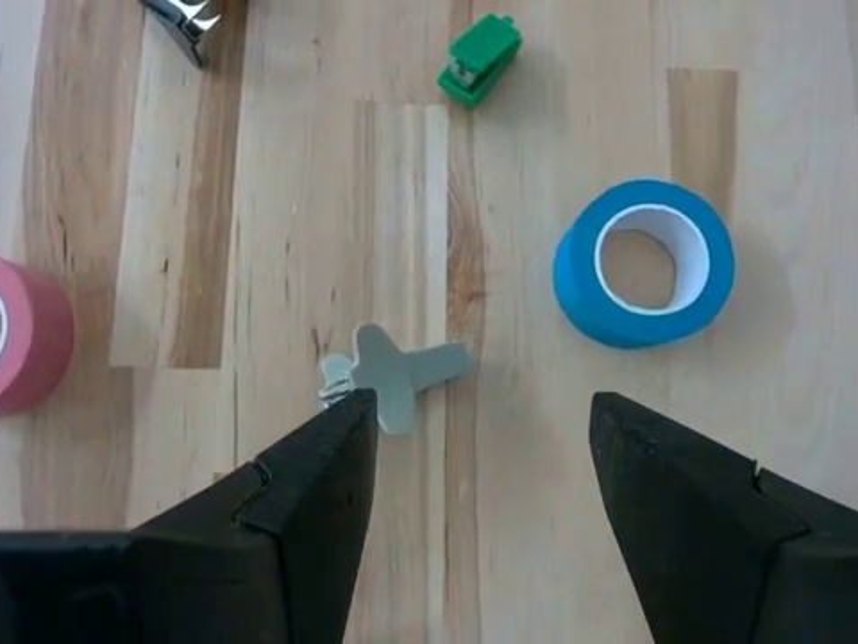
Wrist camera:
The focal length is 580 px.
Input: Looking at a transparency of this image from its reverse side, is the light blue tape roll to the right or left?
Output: left
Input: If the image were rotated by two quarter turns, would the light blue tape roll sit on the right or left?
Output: left
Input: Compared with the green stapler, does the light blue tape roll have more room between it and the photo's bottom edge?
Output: no
